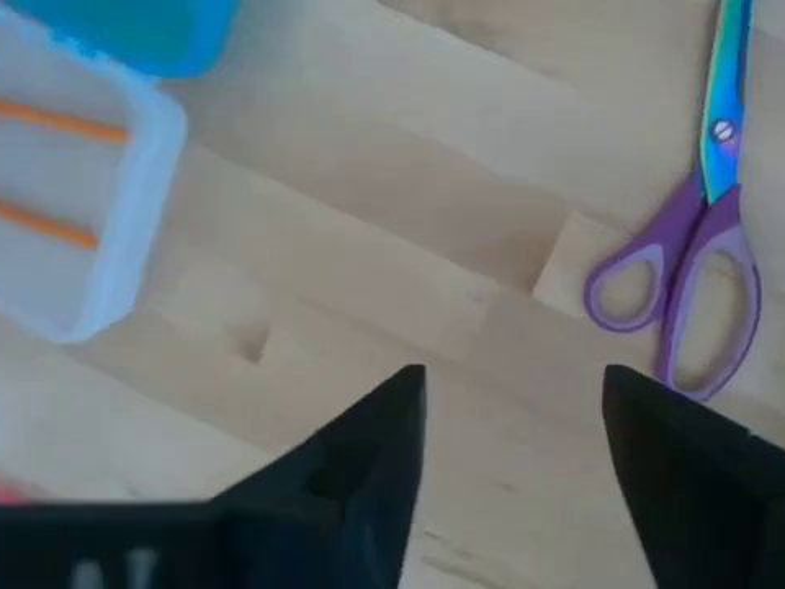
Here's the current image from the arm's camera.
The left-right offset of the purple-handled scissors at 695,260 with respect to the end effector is 86 mm right.
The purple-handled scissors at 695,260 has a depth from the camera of 230 mm.
